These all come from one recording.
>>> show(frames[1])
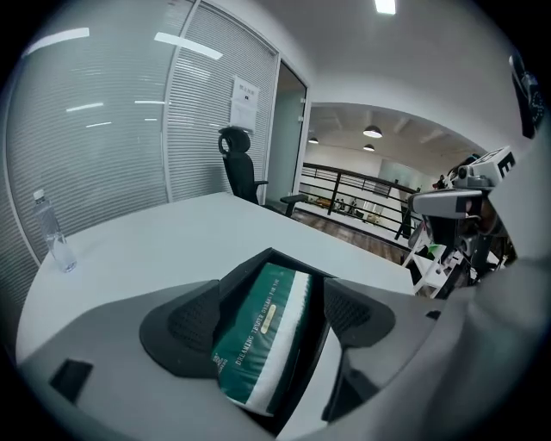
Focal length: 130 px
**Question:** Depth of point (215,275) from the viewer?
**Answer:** 25.3 cm

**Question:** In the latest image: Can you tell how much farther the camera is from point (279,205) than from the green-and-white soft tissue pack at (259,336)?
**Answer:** 237.3 cm

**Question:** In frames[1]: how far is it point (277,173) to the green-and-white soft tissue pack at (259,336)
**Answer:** 220.6 cm

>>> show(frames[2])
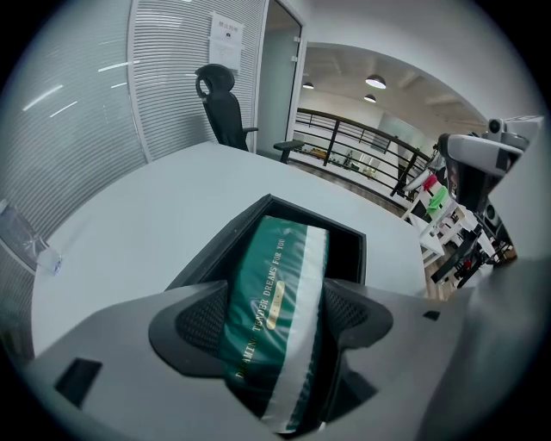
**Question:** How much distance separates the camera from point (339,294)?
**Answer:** 6.9 cm

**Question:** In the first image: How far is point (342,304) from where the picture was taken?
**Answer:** 6.5 cm

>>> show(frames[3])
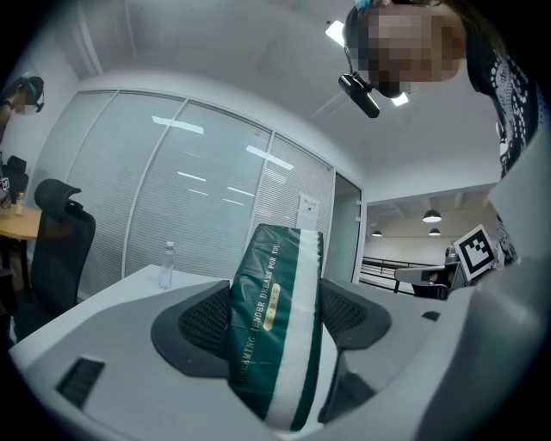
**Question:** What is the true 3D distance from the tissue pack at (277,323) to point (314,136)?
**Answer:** 224.9 cm

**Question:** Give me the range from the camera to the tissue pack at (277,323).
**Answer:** 6.6 cm

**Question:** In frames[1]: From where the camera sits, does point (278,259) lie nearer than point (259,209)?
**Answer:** yes

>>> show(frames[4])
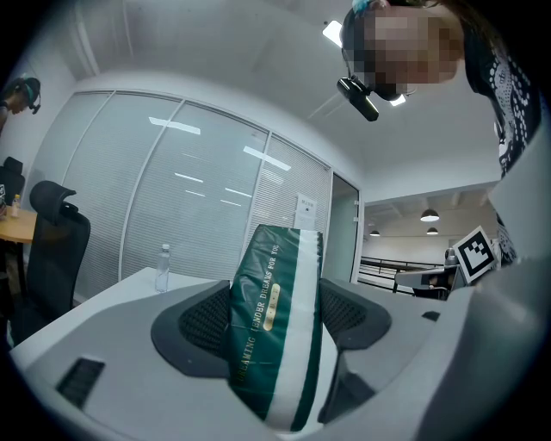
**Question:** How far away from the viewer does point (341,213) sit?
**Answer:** 219.1 cm

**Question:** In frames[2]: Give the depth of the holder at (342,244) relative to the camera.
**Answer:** 13.5 cm

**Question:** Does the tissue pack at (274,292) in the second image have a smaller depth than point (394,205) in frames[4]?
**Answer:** yes

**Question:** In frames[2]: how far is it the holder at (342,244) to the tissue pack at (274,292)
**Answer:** 9.5 cm

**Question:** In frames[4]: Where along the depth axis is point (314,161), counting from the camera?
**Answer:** 174.2 cm

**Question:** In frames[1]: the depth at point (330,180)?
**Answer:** 242.9 cm

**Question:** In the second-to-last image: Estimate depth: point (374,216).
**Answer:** 356.3 cm

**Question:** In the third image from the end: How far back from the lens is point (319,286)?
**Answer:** 9.3 cm

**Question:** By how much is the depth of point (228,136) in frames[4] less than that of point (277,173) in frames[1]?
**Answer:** 91.2 cm

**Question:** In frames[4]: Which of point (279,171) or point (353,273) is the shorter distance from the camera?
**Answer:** point (279,171)

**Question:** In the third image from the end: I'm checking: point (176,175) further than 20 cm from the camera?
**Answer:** yes

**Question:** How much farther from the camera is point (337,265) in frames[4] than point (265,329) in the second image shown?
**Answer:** 199.9 cm

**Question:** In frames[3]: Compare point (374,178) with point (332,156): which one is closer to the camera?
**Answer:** point (332,156)

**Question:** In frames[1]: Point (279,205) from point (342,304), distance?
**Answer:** 242.4 cm

